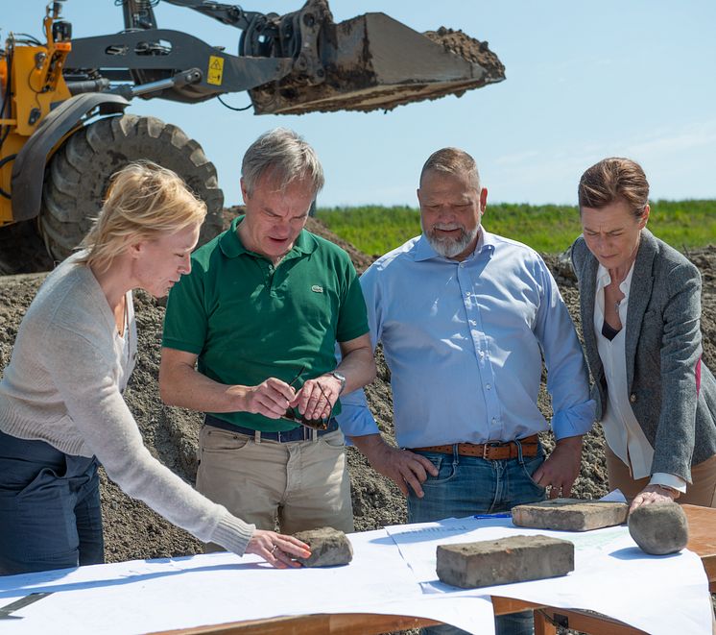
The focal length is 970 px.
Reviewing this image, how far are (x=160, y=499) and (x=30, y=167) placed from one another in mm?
6041

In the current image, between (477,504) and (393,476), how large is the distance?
29cm

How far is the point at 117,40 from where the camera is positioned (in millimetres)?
9000

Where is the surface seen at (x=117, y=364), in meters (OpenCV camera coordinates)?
(-0.59, 0.12, 2.38)

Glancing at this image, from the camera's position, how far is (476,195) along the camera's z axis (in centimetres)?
324

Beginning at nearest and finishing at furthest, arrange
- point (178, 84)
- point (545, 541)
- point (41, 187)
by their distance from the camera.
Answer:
1. point (545, 541)
2. point (41, 187)
3. point (178, 84)

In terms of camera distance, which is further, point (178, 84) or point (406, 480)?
point (178, 84)

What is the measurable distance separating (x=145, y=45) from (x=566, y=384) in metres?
6.93

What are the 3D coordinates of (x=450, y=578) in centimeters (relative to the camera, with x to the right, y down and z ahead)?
(22, 61, 226)

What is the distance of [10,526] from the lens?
248 cm

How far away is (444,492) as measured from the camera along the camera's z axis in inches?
125

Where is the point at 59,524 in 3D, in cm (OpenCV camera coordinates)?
(-78, 54, 252)

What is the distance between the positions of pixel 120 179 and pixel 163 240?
0.19 metres

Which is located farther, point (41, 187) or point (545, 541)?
point (41, 187)

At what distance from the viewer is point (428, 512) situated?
3.20 metres

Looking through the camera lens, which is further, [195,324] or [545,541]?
[195,324]

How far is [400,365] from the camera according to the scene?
3.34 metres

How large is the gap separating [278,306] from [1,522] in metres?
0.98

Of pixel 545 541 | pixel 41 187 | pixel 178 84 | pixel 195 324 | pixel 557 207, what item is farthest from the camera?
pixel 557 207

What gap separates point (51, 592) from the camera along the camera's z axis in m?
2.22

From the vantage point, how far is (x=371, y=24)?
946 centimetres

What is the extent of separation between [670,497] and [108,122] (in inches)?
254

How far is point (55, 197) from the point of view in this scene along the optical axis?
8055mm
